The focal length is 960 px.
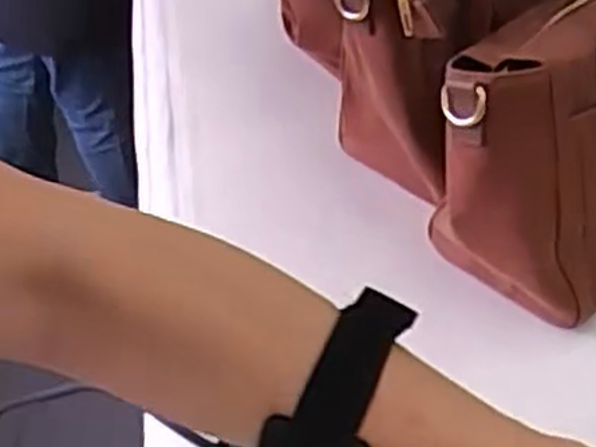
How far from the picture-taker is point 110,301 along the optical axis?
0.30 m

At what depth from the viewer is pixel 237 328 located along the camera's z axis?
12.20 inches

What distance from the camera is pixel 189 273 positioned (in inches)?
12.34

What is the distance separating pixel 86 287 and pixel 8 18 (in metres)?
1.17

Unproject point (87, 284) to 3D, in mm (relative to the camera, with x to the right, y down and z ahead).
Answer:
(-63, 18, 298)

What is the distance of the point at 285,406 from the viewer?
317 mm

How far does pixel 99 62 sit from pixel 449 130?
3.054ft

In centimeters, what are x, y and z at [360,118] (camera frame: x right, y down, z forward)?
(4.6, -7.5, 67.9)

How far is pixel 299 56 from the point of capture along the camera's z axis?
78.9 centimetres

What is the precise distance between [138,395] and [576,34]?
37.0 cm

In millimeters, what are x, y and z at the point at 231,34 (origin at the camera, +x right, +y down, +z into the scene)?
(-59, -171, 862)

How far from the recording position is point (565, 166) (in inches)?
21.37

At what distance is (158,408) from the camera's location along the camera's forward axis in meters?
0.32

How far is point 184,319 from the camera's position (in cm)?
30.7

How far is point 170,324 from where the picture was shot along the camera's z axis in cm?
30.7
